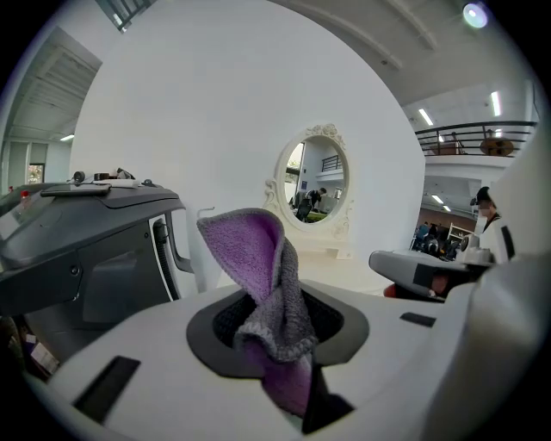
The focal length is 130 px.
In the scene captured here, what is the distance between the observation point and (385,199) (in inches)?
37.98

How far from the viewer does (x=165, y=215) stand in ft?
1.056

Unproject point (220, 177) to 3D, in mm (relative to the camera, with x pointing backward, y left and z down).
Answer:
(-686, 306, -232)

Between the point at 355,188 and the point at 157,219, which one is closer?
the point at 157,219

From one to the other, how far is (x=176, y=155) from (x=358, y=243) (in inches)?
58.47

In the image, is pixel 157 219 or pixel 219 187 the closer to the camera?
pixel 157 219

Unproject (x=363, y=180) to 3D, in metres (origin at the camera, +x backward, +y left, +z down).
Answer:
(-0.861, -0.678, -0.294)

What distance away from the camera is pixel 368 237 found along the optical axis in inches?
40.71

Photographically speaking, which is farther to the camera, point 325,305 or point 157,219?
point 157,219

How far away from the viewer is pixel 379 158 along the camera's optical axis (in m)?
0.838

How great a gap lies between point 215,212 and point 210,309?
74.1 cm

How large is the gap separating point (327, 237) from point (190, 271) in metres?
0.881

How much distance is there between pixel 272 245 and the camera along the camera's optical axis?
0.340 feet

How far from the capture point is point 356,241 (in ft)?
3.306

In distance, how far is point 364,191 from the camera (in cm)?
89.0

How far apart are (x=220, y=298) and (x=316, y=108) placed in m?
1.008

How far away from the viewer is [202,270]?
2.592ft

